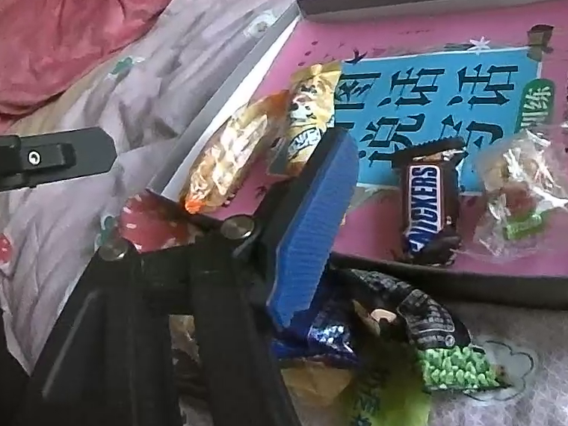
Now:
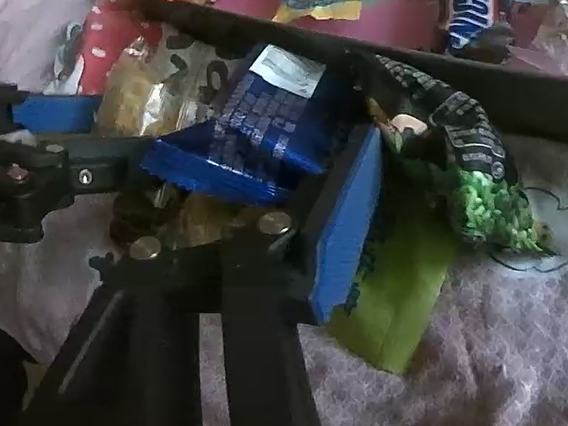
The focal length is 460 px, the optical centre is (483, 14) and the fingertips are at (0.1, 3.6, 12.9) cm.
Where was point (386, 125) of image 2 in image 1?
[367, 317]
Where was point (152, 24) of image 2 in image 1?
[179, 223]
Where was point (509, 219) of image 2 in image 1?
[466, 369]
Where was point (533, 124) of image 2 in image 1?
[481, 296]
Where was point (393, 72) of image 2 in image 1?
[366, 281]
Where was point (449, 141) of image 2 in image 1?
[409, 330]
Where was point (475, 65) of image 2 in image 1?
[425, 268]
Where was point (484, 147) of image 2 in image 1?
[434, 331]
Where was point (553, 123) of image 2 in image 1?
[495, 295]
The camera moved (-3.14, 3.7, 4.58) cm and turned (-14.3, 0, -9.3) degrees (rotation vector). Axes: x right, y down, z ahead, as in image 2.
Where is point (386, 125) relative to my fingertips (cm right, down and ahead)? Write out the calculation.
Match in image 1: (367, 317)
Lens distortion: too large to triangulate
Estimated depth ≈ 11.7 cm
Right of the camera = (x - centre x) · depth / focal length = (386 - 483) · 11.7 / 460 = -2.5 cm
Down from the camera = (y - centre y) · depth / focal length = (125 - 14) · 11.7 / 460 = 2.8 cm
Offset = (right, down, depth) - fingertips = (-2.5, 2.8, 11.7) - (0.1, 3.6, 12.9) = (-2.6, -0.8, -1.2) cm
Between the fingers? maybe
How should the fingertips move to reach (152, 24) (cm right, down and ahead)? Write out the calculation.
Match in image 1: (179, 223)
Lens distortion: too large to triangulate
Estimated depth ≈ 19.9 cm
Right of the camera ≈ -17.6 cm
Down from the camera ≈ 0.5 cm
Offset = (right, down, depth) - fingertips = (-17.6, 0.5, 19.9) - (0.1, 3.6, 12.9) = (-17.7, -3.1, 7.0) cm
Between the fingers? no
